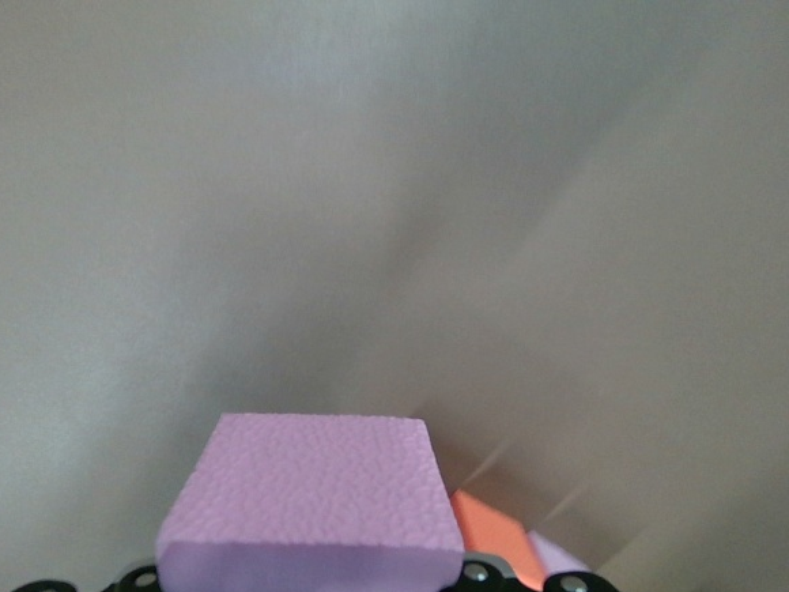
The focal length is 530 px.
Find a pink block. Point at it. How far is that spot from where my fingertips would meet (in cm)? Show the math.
Where the fingertips would meet: pixel (321, 520), depth ≈ 16.4 cm
Pink block: pixel (309, 538), depth ≈ 10.1 cm
Ahead = object depth - fingertip depth = 10.1 - 16.4 = -6.3 cm
Right of the fingertips ≈ 0.2 cm
Down from the fingertips ≈ -1.9 cm
Distance = sqrt(ahead^2 + right^2 + down^2) = sqrt((-6.3)^2 + 0.2^2 + (-1.9)^2) = 6.6 cm
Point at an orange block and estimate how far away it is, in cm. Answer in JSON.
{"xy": [491, 531], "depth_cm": 33.9}
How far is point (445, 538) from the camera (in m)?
0.106
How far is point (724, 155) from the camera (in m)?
0.284
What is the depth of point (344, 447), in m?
0.139
